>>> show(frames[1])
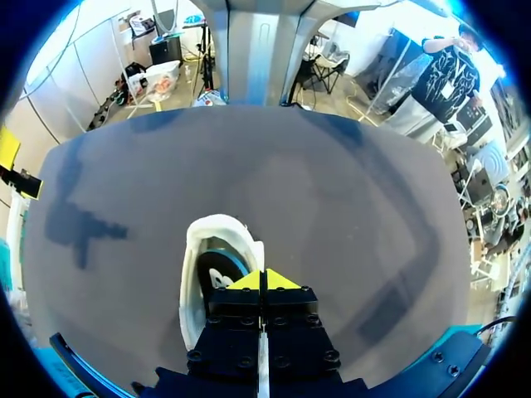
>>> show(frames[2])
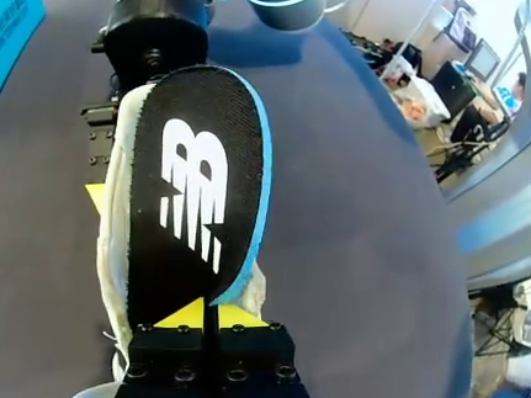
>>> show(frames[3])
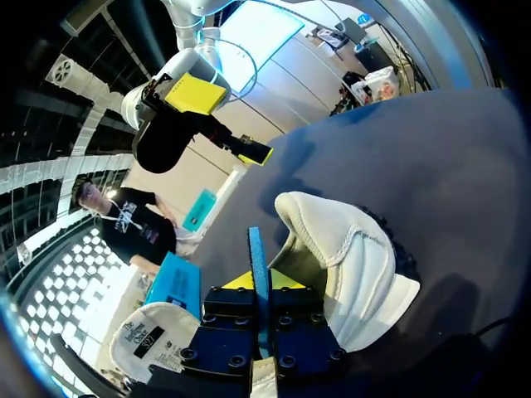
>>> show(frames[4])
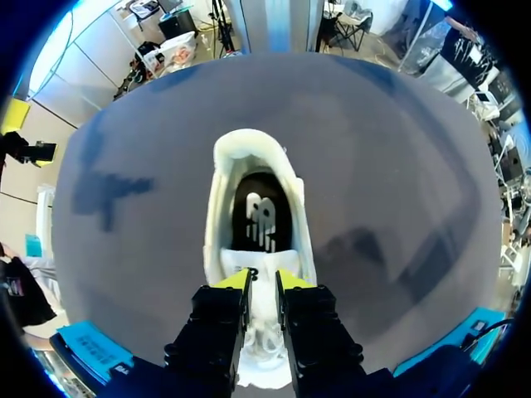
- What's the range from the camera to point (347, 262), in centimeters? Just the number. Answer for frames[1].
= 24.0
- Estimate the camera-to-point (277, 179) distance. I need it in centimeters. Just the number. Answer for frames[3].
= 47.5
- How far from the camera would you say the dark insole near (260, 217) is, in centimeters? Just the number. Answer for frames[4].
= 12.7
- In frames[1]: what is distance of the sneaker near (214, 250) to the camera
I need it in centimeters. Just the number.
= 13.3
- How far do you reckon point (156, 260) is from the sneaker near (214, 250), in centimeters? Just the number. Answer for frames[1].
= 14.7
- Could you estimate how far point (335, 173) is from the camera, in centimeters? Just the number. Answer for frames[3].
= 27.4
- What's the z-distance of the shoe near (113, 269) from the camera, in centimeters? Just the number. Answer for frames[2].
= 10.0
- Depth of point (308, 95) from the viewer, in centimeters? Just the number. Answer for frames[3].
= 201.6
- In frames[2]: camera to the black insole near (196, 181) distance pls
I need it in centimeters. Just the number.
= 9.9
